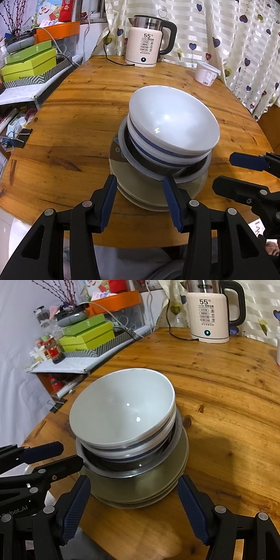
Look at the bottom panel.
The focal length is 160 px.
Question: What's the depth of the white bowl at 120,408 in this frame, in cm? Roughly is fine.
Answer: 21 centimetres

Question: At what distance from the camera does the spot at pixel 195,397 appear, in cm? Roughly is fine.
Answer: 28 centimetres

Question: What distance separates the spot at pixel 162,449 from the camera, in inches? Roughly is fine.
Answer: 6 inches

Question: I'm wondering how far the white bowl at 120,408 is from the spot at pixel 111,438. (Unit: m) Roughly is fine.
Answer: 0.04 metres

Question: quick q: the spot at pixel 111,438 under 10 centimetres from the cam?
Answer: no

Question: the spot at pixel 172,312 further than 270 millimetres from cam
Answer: yes

